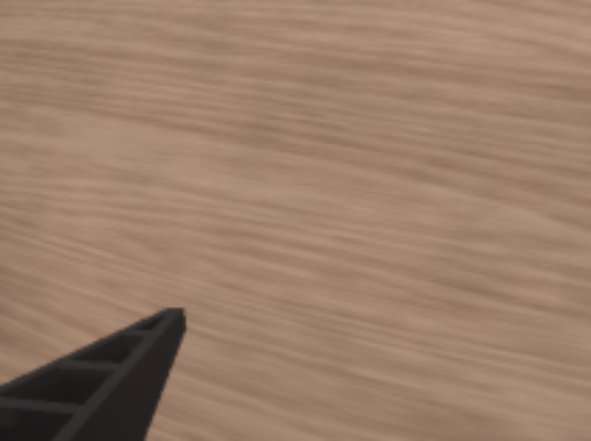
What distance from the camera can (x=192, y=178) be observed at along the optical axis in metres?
0.36

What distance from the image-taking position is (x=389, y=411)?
10.53 inches

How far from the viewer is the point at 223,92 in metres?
0.39

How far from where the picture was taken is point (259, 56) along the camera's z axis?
0.40 meters

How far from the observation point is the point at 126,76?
1.359 feet

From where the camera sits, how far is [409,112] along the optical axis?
34.7 centimetres
